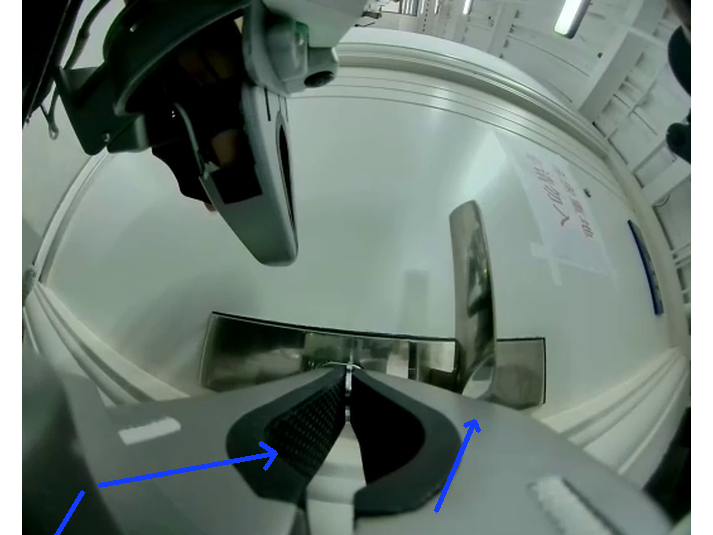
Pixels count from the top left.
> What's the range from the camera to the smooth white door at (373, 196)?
8.1 in
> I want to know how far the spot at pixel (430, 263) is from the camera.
6.9 in
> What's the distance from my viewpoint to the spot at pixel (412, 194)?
8.2 in
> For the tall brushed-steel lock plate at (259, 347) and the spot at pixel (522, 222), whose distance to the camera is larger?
the spot at pixel (522, 222)
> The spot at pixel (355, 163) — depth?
9.0 in
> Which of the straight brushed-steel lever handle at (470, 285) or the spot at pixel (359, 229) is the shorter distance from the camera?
the straight brushed-steel lever handle at (470, 285)
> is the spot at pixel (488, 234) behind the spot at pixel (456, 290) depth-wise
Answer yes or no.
yes
